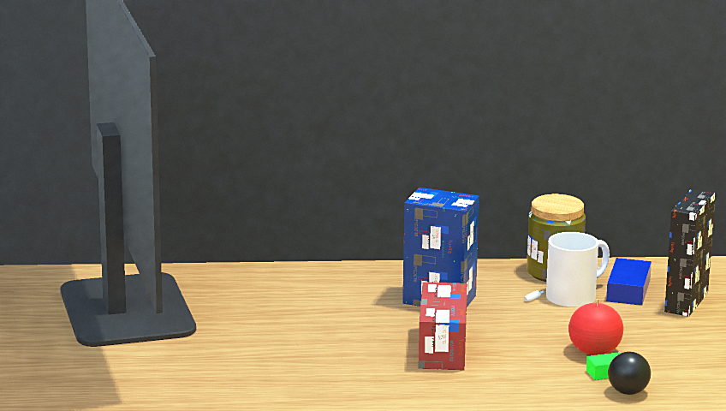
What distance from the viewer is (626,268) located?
3193 mm

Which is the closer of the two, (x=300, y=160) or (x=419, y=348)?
(x=419, y=348)

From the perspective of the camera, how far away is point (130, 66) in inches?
111.72

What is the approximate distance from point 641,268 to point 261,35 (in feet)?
2.345

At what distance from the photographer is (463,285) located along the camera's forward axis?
302.5 centimetres

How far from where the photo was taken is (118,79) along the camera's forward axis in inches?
116.37

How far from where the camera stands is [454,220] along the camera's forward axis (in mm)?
3063

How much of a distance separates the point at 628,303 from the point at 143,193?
2.514 feet

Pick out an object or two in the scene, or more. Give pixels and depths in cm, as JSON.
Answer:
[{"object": "monitor", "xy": [125, 193], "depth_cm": 298.8}, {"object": "box", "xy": [443, 326], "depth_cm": 291.2}]

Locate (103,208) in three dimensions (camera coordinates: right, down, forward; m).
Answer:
(-0.366, 0.004, 3.028)

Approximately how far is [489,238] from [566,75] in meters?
0.305

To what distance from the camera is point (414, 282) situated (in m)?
3.120

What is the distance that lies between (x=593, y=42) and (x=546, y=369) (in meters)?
0.713

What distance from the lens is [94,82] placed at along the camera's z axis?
320.2 centimetres

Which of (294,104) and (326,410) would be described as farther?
(294,104)

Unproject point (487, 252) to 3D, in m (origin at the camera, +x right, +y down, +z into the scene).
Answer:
(0.207, 0.078, 3.573)

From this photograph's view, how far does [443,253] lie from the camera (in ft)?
10.128

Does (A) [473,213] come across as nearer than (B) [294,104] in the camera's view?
Yes
